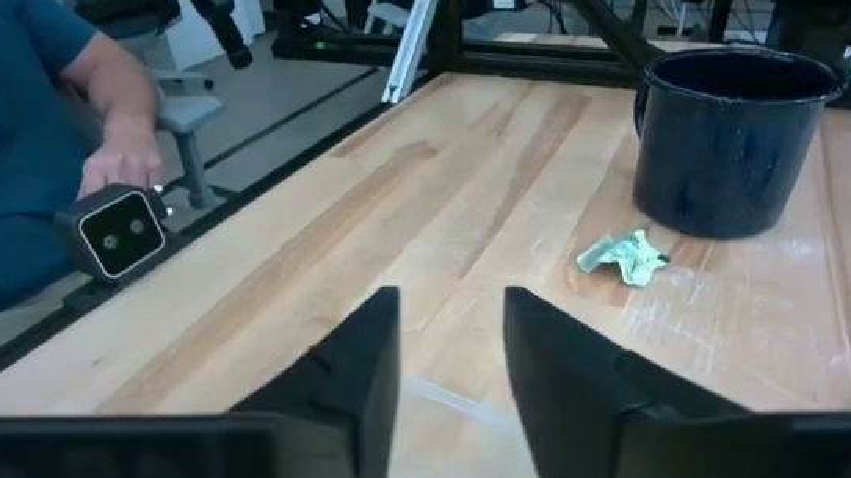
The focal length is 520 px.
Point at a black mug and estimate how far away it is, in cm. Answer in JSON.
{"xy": [727, 105], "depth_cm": 26.2}
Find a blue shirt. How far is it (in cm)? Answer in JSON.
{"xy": [11, 157], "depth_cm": 58.1}
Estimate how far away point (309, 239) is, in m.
0.345
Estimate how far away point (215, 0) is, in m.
0.537
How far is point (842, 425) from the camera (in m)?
0.035
